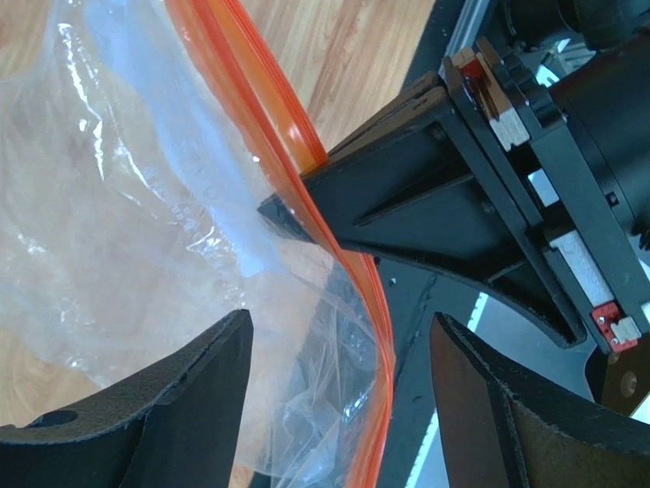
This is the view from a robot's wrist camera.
Query: If you stretched a string from the bag at (70,230) straight to the point at (94,113), how long would it be (inches)? Digits only.
Result: 3.0
Query: Checking: how far is the bag at (70,230) from my camera right now (inches)? Digits only.
Result: 13.0
Query: How far is the point at (598,57) away from the point at (200,18) (inches)? Digits only.
Result: 5.1
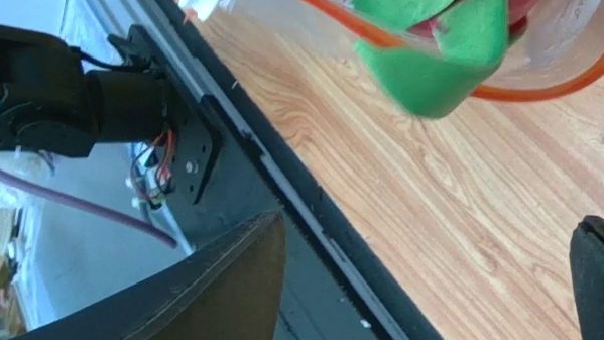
Query: If you stretched a string from the point at (34,307) straight to the point at (591,112), how long would it be (inches)? Digits only.
Result: 36.0
Query: Checking: how far is the point at (241,165) from my camera right now (inches)? Digits only.
Result: 20.3
Query: How far is the point at (22,7) away from the point at (361,285) (inches)? Digits only.
Result: 24.9
